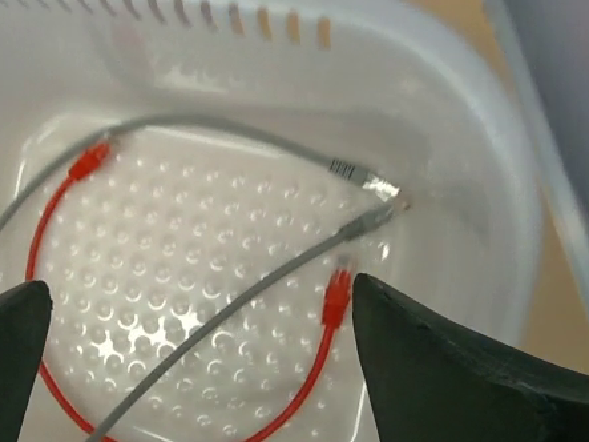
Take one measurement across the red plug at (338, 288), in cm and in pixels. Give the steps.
Real size ≈ 4.3 cm
Opposite edges: (333, 328), (343, 258)
Size in the image = √((343 - 333)² + (328 - 258)²) = 71 px
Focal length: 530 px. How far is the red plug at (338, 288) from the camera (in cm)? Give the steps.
Depth = focal length × real size / size in the image = 530 × 4.3 / 71 = 32.1 cm
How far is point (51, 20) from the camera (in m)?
0.259
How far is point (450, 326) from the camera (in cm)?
10.4
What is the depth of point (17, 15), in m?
0.261
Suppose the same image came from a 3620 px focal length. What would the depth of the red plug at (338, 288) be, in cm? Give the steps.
Depth = focal length × real size / size in the image = 3620 × 4.3 / 71 = 219.2 cm
